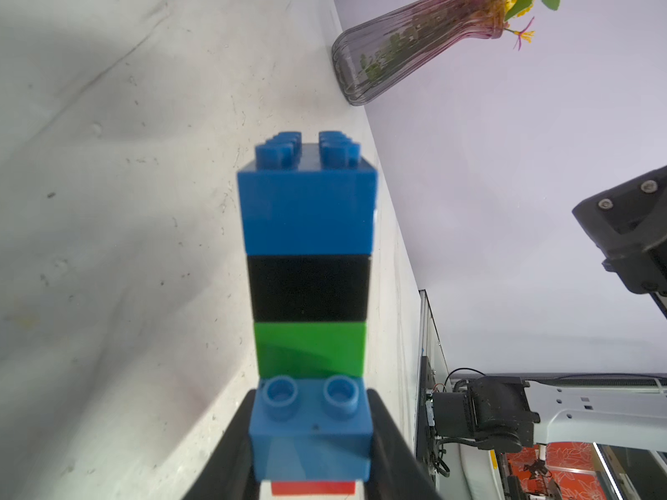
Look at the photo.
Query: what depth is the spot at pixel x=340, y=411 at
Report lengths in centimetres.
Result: Around 7.2 centimeters.
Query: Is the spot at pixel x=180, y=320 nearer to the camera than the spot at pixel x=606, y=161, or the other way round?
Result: The spot at pixel x=180, y=320.
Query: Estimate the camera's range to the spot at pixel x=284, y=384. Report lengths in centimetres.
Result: Around 7.7 centimeters.
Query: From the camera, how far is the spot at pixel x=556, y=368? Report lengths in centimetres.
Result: Around 78.8 centimeters.
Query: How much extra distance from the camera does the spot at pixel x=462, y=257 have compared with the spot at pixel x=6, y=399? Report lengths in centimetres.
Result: Around 64.8 centimeters.
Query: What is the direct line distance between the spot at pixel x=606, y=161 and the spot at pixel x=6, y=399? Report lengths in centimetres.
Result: Around 81.7 centimeters.
